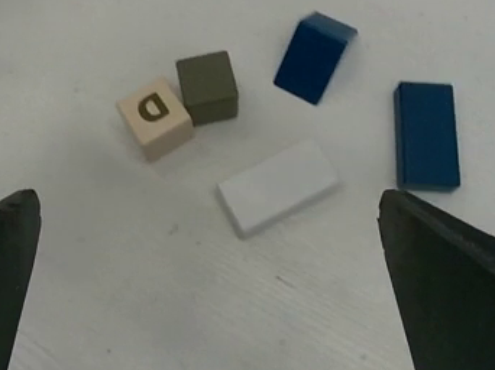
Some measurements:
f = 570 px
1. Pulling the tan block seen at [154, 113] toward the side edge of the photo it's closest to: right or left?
left
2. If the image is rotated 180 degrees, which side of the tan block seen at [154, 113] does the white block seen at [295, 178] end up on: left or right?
left
